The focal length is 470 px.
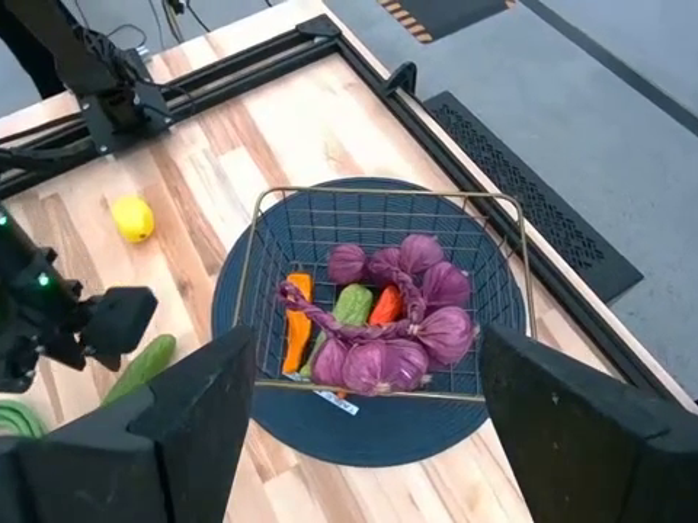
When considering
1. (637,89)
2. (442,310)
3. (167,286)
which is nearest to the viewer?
(442,310)

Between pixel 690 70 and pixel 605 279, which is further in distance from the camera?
pixel 690 70

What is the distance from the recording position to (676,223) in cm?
166.7

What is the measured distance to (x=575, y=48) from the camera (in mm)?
2132

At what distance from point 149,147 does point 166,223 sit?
0.511 feet

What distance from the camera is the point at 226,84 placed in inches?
30.21

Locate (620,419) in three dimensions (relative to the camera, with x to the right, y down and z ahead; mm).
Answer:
(37, 21, 65)

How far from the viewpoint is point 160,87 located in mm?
751

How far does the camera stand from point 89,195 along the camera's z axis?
688 millimetres

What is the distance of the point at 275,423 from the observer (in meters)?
0.521

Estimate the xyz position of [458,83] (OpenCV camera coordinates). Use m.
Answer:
(0.470, -0.768, 2.052)

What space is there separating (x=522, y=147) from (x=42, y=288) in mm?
1816

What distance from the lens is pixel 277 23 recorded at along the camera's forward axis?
85.6 cm

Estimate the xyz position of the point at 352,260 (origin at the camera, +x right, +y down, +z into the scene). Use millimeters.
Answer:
(3, -1, 554)

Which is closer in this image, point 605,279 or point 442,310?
point 442,310

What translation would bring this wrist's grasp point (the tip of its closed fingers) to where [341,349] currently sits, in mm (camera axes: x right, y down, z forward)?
(-13, 61, 319)

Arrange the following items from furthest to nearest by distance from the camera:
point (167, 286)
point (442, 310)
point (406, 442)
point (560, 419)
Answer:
point (167, 286) → point (406, 442) → point (442, 310) → point (560, 419)

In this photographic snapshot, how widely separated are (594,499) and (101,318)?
397mm

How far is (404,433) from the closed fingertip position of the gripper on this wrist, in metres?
0.441

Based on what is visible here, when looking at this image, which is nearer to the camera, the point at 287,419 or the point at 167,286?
the point at 287,419

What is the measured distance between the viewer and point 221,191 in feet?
2.234

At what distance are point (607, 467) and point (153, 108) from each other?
2.477 feet

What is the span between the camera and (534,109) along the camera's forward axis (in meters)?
1.960

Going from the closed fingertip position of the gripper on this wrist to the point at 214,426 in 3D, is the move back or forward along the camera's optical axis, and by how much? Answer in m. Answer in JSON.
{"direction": "back", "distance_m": 0.033}

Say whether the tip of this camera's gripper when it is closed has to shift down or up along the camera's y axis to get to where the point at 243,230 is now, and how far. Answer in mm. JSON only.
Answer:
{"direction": "up", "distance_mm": 63}

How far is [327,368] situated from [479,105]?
1.816m

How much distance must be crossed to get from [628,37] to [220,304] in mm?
2350
